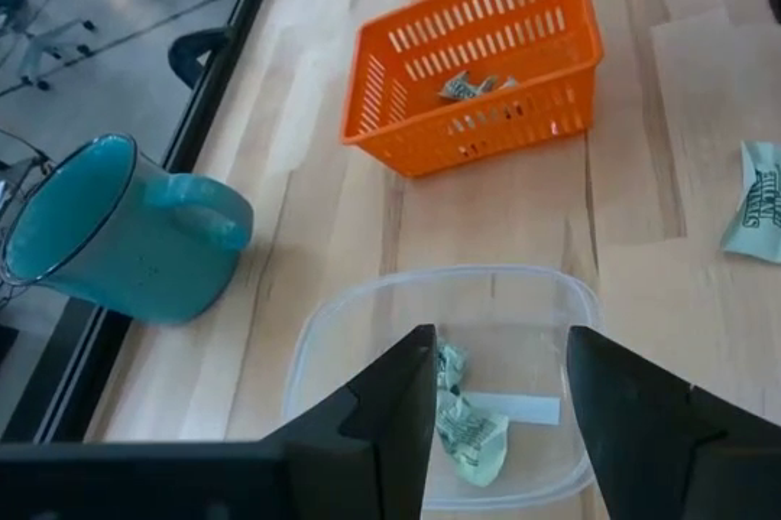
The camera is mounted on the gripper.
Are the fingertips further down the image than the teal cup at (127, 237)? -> Yes.
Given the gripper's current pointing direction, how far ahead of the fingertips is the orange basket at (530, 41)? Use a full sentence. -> Along where the gripper points, the separation between its tips and the orange basket at (530, 41) is 26.2cm.
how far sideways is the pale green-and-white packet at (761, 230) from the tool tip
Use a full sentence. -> With respect to the gripper tips, the lateral displacement of the pale green-and-white packet at (761, 230) is 12.4cm right.
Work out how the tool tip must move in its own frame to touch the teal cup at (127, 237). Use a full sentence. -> The hand-frame displacement from the fingertips to the teal cup at (127, 237) is 20.9cm left, 2.4cm down and 16.8cm forward.
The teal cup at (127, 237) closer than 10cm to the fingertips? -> No.
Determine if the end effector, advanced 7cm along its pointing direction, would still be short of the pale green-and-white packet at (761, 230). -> Yes.
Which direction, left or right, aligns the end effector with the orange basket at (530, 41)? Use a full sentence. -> In this image, the orange basket at (530, 41) sits on the gripper's right.
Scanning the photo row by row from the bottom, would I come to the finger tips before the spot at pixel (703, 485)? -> No.
